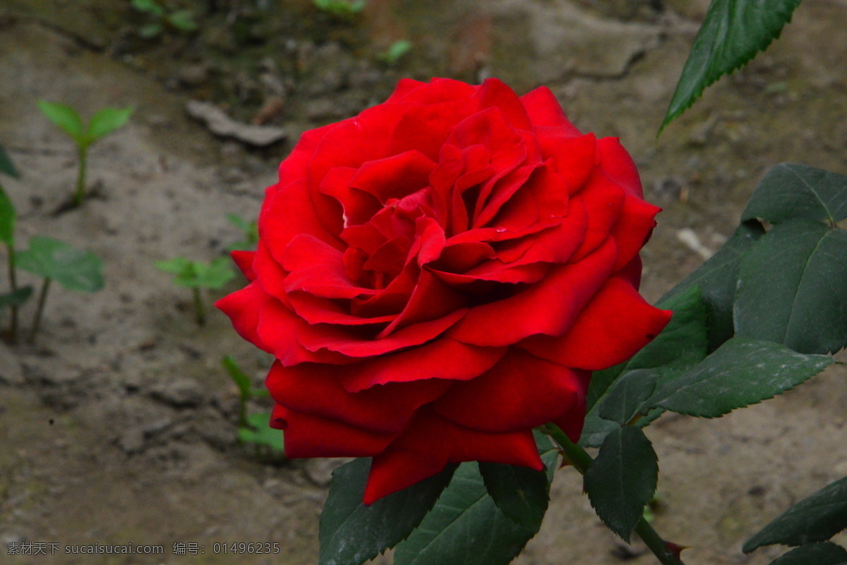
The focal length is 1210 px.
What depth would a depth sensor at the camera report for the red rose @ column 445, row 279, in cm? Number only.
28.3
Between the rose petal @ column 346, row 404 and the red rose @ column 445, row 279, what's the distance, in cm? Number only.
3.7
Find the real distance, not the image one, between the green leaf @ column 737, row 378 and the surface at column 417, row 469. In cm, please. Number only.
8.4
